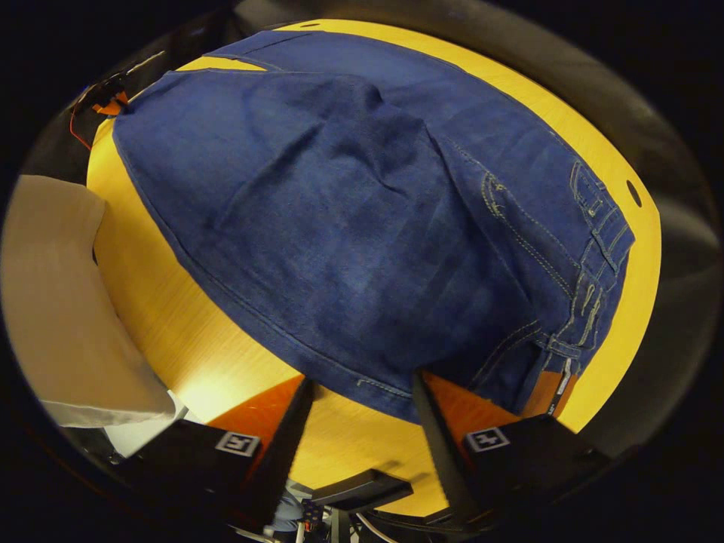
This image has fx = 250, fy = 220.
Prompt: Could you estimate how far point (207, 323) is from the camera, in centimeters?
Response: 14.0 centimeters

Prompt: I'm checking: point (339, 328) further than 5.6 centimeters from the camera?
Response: yep

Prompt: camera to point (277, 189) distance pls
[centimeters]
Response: 15.1 centimeters

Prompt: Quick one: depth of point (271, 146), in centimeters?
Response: 15.3 centimeters

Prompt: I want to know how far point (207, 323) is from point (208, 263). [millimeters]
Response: 47 millimeters

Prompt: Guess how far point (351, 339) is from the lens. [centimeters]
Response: 13.5 centimeters

